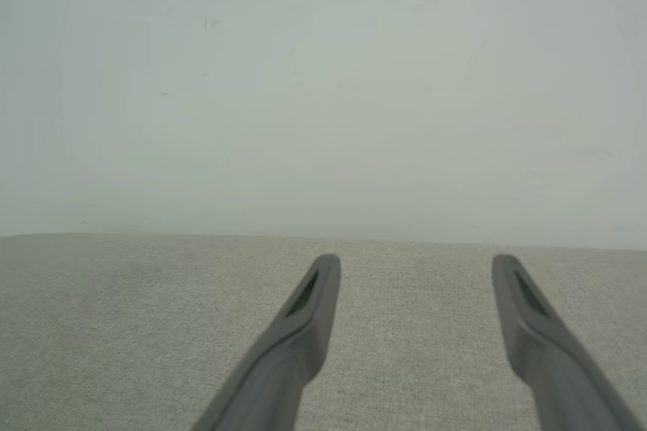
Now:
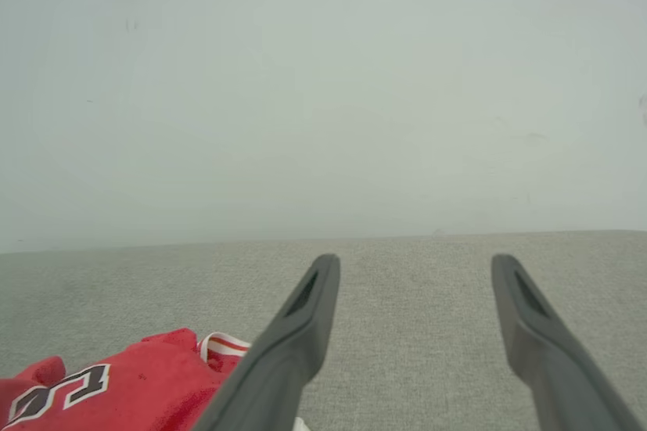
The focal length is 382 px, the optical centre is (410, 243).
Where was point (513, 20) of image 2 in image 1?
[584, 33]
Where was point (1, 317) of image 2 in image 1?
[74, 291]
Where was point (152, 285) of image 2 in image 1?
[217, 272]
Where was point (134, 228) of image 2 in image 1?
[193, 217]
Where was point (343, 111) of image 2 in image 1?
[405, 116]
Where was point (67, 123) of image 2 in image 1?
[142, 114]
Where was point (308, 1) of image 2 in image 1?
[381, 7]
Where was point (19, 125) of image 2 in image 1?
[96, 113]
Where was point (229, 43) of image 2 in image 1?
[301, 45]
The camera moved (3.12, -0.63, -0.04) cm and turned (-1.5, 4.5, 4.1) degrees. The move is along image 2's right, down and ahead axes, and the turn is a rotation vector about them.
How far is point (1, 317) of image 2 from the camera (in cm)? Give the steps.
Match in image 1: (74, 291)
Lens distortion: too large to triangulate
Depth by eye ≈ 35.3 cm
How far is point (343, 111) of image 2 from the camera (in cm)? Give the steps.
Match in image 1: (405, 116)
Lens distortion: small
With the camera's turn undone = (405, 116) rotated by (1.5, -4.5, -4.1) degrees = (365, 106)
Parallax in x = 365 - 343 = 22 px
Pixels from centre = 365 - 410 = -45 px
Depth = (focal length × move right - pixels from centre × move ahead) / parallax = (382 × 3.12 - (-45) × (-0.04)) / 22 = (1191.84 - 1.8) / 22 = 1190.04 / 22 = 54.1 cm
